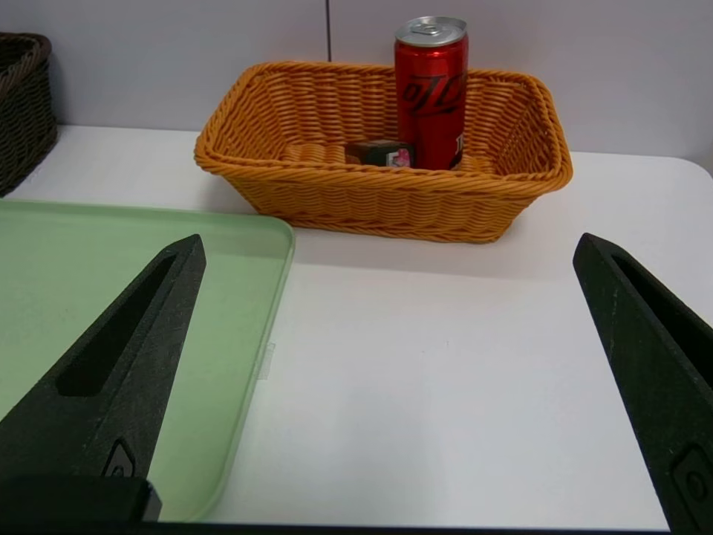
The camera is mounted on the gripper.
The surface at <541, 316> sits 37.1 centimetres from the camera.
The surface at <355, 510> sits 26.7 centimetres from the camera.
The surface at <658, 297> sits 9.9 centimetres from the camera.
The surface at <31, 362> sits 33.5 centimetres from the camera.
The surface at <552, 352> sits 34.6 centimetres from the camera.
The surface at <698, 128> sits 50.9 centimetres from the camera.
